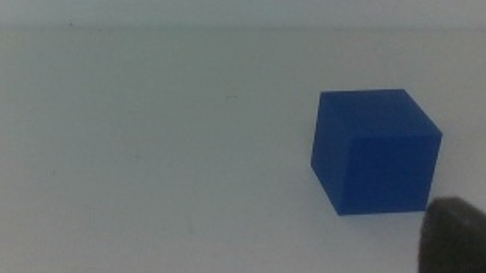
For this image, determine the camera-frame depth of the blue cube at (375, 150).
Its depth is about 16.2 inches.

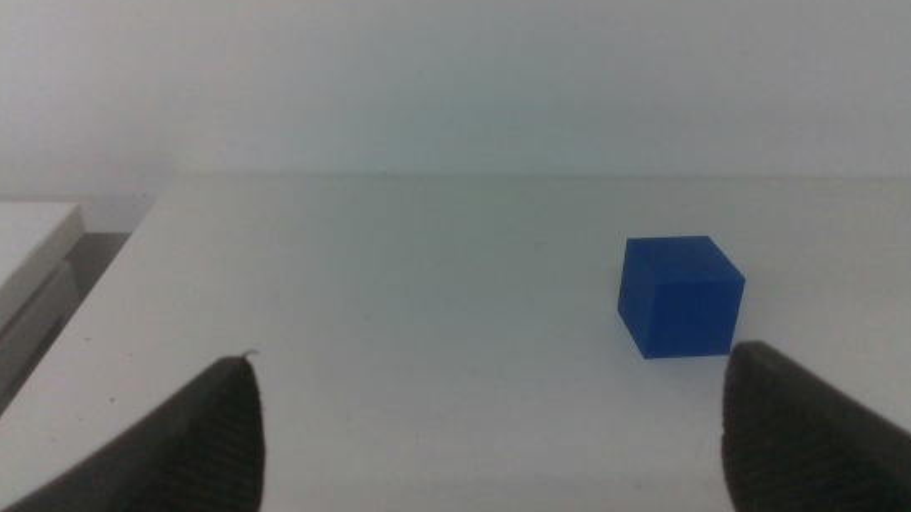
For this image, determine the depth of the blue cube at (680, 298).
Its depth is about 16.3 inches.

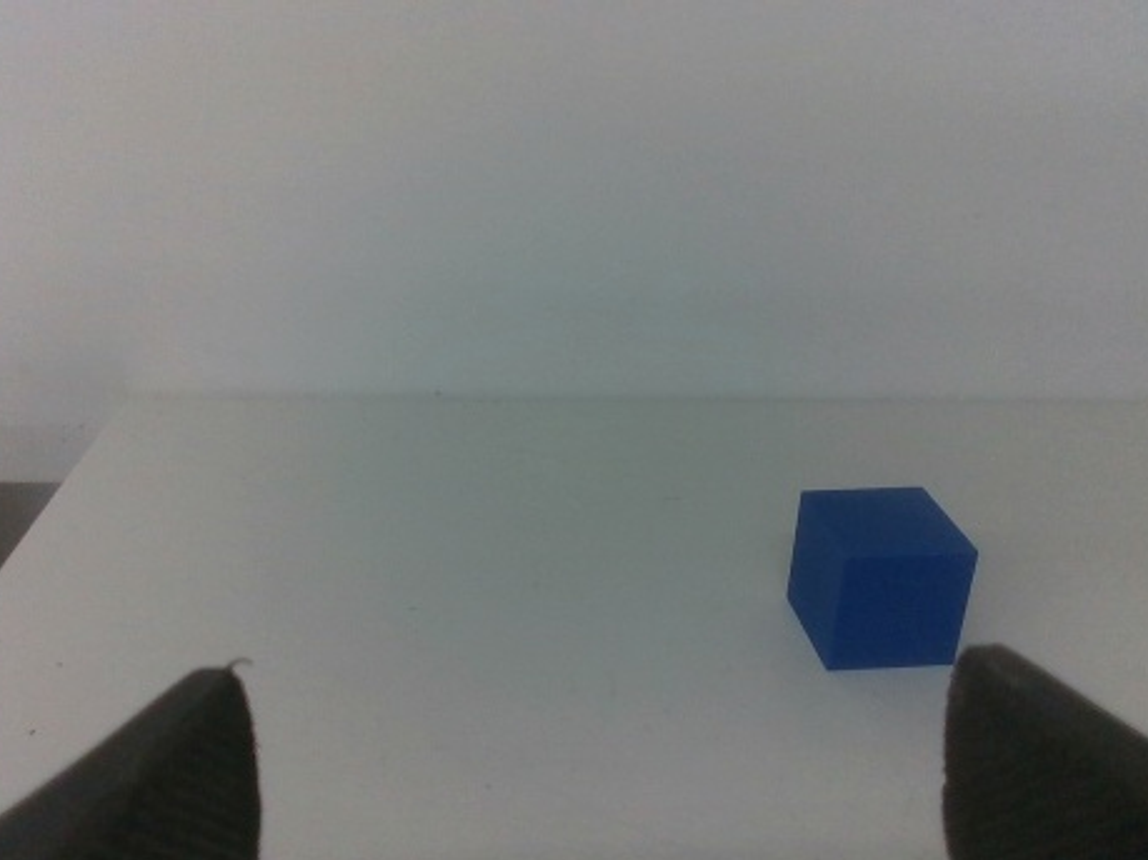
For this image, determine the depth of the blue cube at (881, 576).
Its depth is about 16.2 inches.

